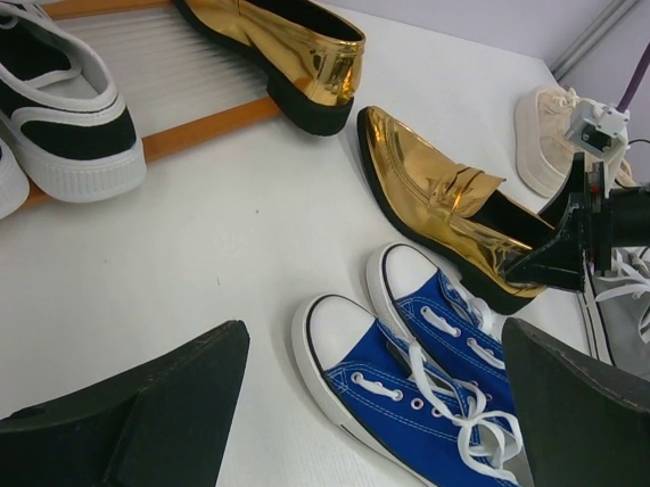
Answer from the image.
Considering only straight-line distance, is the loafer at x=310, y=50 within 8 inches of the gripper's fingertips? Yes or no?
no

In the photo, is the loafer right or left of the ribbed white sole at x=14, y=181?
right

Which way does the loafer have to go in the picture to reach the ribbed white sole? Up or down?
down

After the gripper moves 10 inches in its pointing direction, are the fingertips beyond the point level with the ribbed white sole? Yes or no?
yes

